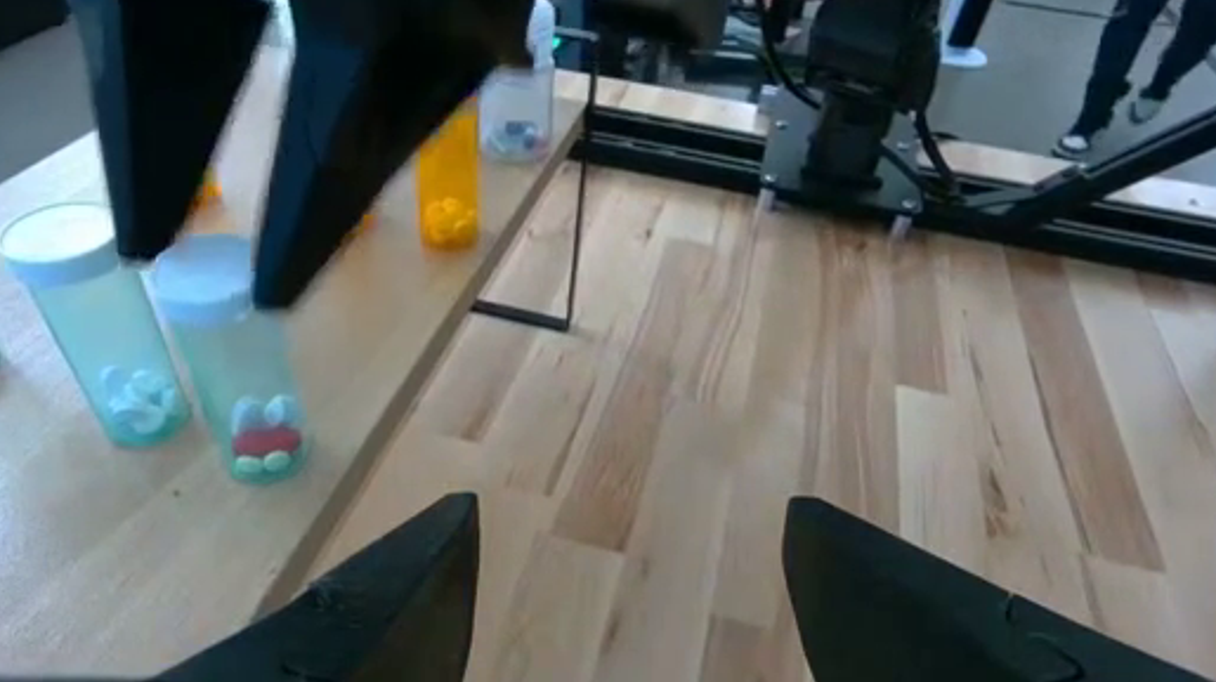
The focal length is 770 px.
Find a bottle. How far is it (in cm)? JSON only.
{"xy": [55, 244], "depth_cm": 16.9}
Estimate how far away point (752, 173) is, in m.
0.622
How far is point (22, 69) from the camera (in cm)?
264.6
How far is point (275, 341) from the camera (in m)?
0.177
